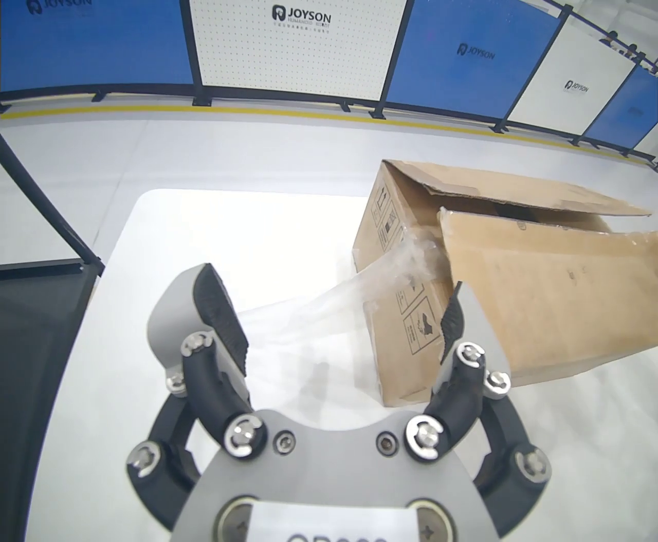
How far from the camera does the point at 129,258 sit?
1.102ft

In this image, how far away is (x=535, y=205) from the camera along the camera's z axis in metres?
0.211

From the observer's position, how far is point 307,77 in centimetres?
186.3

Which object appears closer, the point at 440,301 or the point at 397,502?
the point at 397,502

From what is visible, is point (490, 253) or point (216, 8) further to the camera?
point (216, 8)

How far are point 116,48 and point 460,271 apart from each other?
252.4cm

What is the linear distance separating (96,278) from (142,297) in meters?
0.355

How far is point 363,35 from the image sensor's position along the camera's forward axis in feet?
5.566

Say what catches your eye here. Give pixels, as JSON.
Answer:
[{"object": "crumpled clear plastic film", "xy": [329, 318]}]

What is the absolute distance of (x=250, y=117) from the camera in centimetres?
183.2

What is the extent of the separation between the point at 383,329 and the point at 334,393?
0.094 metres

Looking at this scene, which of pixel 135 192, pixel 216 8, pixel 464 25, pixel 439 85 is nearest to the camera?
pixel 135 192

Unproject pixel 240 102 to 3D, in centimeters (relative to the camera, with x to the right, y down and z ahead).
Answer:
(-76.1, -138.4, 194.3)

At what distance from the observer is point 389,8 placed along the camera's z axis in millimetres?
1590

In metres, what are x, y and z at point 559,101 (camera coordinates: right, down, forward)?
(2.335, -1.772, 2.307)

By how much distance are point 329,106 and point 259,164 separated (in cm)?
107.5

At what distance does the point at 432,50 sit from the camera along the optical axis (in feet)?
6.037

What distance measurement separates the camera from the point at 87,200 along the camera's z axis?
1.147 metres
